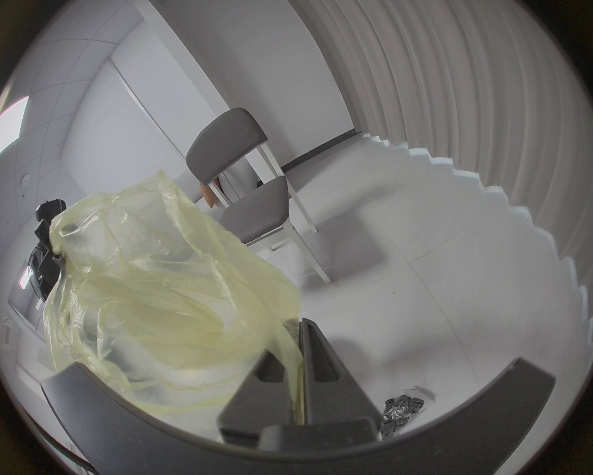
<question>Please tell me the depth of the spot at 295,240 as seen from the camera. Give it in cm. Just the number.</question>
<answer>53.8</answer>
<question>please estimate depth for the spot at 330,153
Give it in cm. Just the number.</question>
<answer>176.3</answer>
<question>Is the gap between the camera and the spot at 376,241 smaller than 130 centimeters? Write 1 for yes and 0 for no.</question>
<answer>1</answer>
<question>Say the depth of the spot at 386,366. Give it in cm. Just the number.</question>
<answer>40.2</answer>
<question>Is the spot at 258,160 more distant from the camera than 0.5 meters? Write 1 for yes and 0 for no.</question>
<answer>1</answer>
